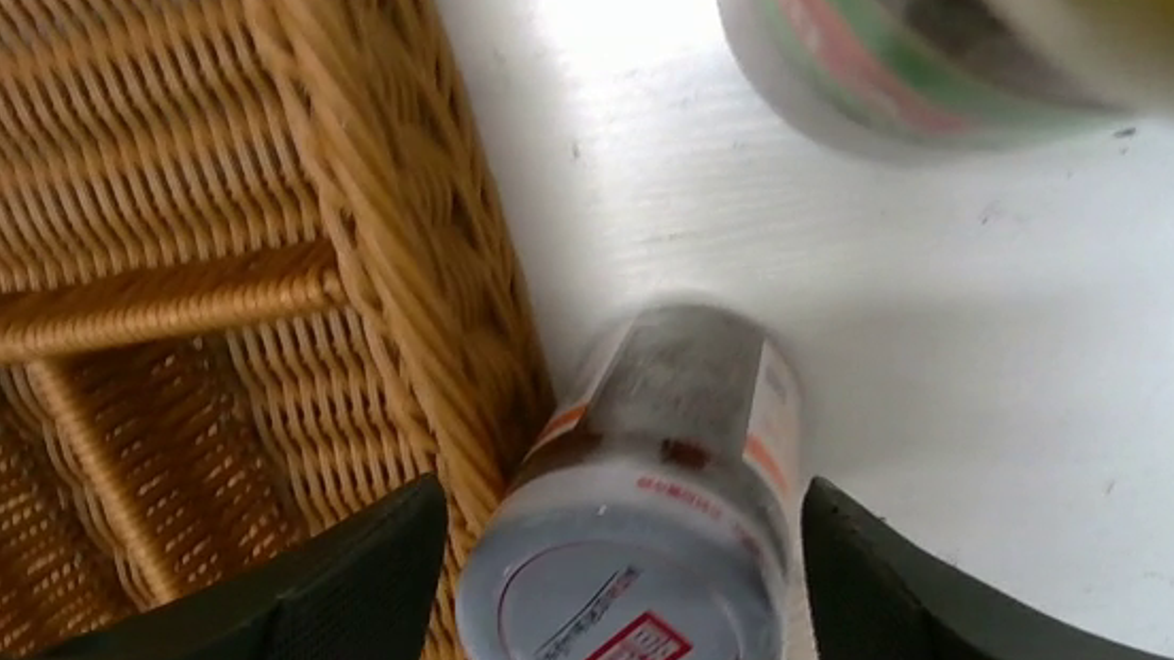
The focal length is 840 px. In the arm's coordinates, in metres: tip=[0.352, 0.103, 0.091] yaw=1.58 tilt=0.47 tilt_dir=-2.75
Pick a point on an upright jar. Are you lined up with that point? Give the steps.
Upright jar: pixel (628, 650)
Going straight down, the gripper lands at: (624, 482)
Gap right in the picture ≈ 0.004 m
Gap up in the picture ≈ -0.028 m
Picture right, in the arm's axes = (cos(yaw), sin(yaw)) = (cos(1.58), sin(1.58)) = (-0.009, 1.000)
Picture up, in the arm's axes = (-sin(yaw), cos(yaw)) = (-1.000, -0.009)
Move = gap right × picture right + gap up × picture up = 0.004 × (-0.009, 1.000) + (-0.028) × (-1.000, -0.009) = (0.028, 0.004) m
Target = tip + move = (0.352, 0.103) + (0.028, 0.004) = (0.380, 0.107) m
Length of the move = √(0.028² + 0.004²) = 0.028 m
Lined up (within 0.02 m)? 0.028 ≥ 0.02, so no
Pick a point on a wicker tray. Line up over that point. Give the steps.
Wicker tray: pixel (256, 143)
Going straight down, the gripper lands at: (624, 482)
Gap right in the picture ≈ -0.113 m
Gap up in the picture ≈ 0.044 m
Picture right, in the arm's axes = (cos(yaw), sin(yaw)) = (cos(1.58), sin(1.58)) = (-0.009, 1.000)
Picture up, in the arm's axes = (-sin(yaw), cos(yaw)) = (-1.000, -0.009)
Move = gap right × picture right + gap up × picture up = -0.113 × (-0.009, 1.000) + 0.044 × (-1.000, -0.009) = (-0.043, -0.113) m
Target = tip + move = (0.352, 0.103) + (-0.043, -0.113) = (0.309, -0.010) m
Length of the move = √((-0.043)² + (-0.113)²) = 0.121 m
Lined up to begin with (within 0.02 m)? 0.121 ≥ 0.02, so no
